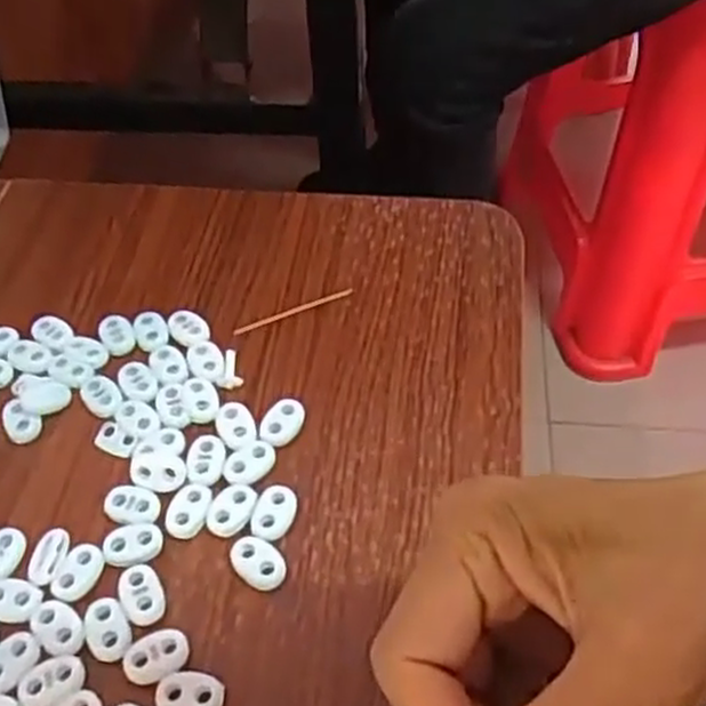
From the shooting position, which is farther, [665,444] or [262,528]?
[665,444]

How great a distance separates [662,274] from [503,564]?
31.14 inches

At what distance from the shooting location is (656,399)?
3.251ft

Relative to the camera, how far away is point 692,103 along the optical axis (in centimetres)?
80.9

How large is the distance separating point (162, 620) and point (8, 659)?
55 mm

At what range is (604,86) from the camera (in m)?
1.137

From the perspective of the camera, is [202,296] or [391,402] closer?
[391,402]

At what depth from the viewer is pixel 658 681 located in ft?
0.597

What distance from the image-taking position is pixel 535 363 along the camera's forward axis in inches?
39.73

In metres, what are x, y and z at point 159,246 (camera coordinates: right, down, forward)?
(-0.100, -0.055, 0.429)

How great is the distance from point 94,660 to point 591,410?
2.541 feet

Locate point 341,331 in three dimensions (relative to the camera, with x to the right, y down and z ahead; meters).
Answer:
(-0.006, -0.010, 0.391)

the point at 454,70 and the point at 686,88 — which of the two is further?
the point at 686,88

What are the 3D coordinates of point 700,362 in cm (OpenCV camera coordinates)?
(40.6, 1.0, 102.1)

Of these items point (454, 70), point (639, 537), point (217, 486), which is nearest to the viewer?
point (639, 537)

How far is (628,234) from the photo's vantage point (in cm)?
91.8

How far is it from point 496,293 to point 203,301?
5.49 inches

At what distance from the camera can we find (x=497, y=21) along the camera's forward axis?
68.6 centimetres

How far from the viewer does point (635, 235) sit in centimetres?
91.6

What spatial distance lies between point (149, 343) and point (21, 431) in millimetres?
68

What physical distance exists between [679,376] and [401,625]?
2.881ft

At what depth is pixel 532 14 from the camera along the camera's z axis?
26.98 inches

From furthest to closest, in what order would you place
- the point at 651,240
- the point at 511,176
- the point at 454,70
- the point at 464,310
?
the point at 511,176 → the point at 651,240 → the point at 454,70 → the point at 464,310
